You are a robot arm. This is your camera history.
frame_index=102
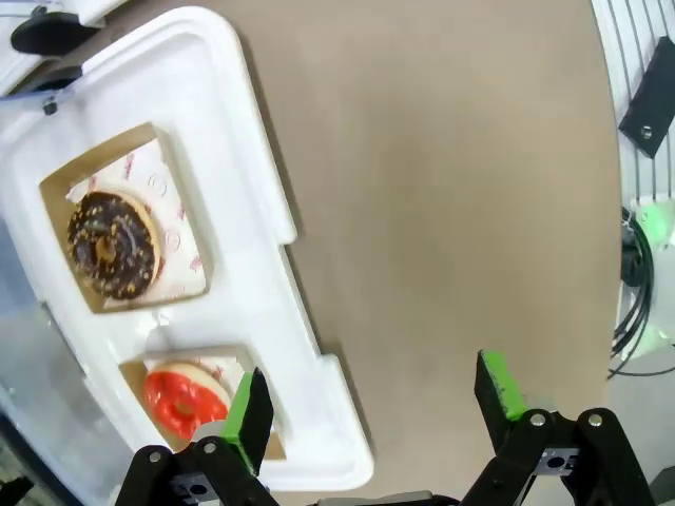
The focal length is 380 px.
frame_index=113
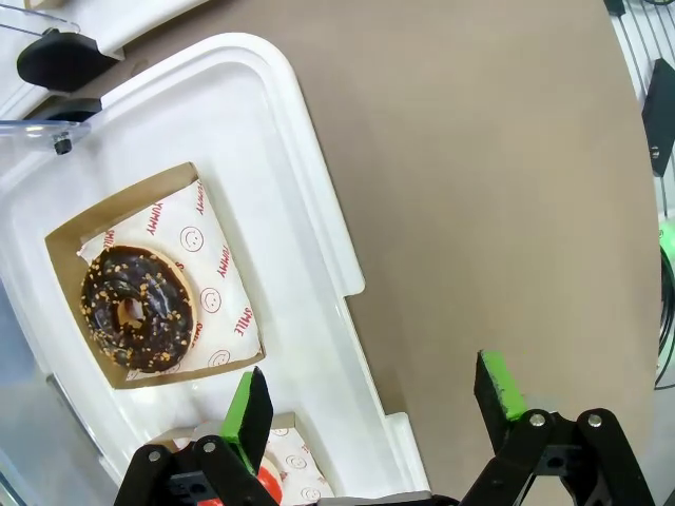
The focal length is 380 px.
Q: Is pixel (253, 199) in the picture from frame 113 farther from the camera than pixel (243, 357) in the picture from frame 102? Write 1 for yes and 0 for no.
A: 0
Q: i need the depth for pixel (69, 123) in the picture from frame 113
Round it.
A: 19 cm
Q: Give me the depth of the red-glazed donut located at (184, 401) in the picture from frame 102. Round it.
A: 31 cm
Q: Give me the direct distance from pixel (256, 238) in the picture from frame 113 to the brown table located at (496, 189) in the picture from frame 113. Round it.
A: 17 cm
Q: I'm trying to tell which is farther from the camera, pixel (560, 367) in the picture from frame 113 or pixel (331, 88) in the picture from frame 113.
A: pixel (560, 367) in the picture from frame 113
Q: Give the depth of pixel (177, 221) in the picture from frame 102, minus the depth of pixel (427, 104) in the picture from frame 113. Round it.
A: 4 cm
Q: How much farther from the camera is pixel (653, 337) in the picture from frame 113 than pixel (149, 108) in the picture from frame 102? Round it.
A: 5 cm
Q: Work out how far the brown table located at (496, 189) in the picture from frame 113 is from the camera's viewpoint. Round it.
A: 26 cm
